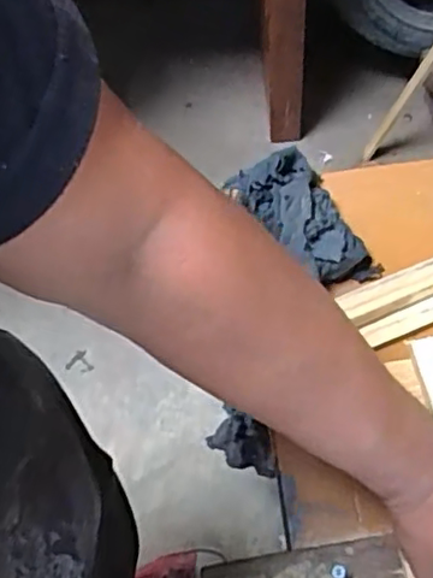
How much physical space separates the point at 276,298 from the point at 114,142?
95 mm

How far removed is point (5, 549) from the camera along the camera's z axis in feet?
0.970

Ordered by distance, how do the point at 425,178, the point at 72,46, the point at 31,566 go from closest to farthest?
the point at 72,46 < the point at 31,566 < the point at 425,178

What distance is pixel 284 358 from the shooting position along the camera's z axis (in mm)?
324

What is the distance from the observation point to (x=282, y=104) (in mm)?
1514

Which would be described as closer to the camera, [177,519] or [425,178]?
[425,178]

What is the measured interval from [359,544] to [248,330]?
0.819 feet

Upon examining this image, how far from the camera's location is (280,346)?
317mm

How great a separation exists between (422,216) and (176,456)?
857mm

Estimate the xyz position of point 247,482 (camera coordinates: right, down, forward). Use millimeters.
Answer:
(59, 340, 1302)

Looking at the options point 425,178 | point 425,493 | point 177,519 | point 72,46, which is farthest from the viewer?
point 177,519

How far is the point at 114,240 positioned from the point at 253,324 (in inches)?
2.85

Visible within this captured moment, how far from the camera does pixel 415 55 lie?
4.592 ft

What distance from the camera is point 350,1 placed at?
1359mm

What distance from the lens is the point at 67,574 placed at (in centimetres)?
35.9

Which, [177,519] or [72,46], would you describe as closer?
[72,46]

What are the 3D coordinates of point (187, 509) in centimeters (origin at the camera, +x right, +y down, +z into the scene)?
(-4.7, 38.2, 129.6)

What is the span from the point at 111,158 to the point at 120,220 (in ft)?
0.084

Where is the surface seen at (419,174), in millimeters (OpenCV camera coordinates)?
(179, -101, 596)

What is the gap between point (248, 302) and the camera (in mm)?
296

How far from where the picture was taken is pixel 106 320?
32.0cm

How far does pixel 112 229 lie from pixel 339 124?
1.420 metres

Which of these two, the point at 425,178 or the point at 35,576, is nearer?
the point at 35,576
